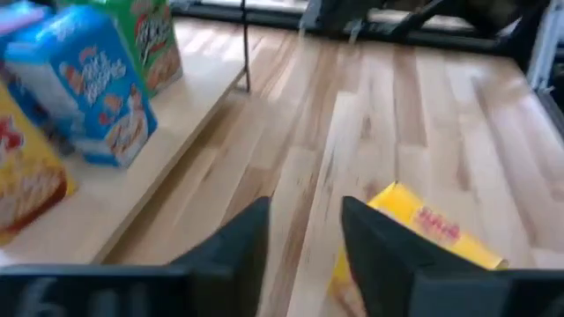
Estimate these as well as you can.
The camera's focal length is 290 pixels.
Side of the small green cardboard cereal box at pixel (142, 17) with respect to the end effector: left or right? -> Left, no doubt.
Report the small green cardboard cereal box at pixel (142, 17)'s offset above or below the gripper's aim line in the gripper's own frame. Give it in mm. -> In the gripper's own frame, the vertical correction needed to align with the small green cardboard cereal box at pixel (142, 17) is 98 millimetres up.
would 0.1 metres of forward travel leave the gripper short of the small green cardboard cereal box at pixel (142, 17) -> yes
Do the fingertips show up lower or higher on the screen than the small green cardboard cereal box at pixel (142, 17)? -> The fingertips are lower in the image.
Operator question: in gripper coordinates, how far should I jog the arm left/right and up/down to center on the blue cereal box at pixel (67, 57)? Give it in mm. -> To line the gripper up with the blue cereal box at pixel (67, 57) in its own frame, it should move 173 millimetres to the left and 56 millimetres up.
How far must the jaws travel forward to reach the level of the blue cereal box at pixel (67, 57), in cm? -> 12.8 centimetres or so.
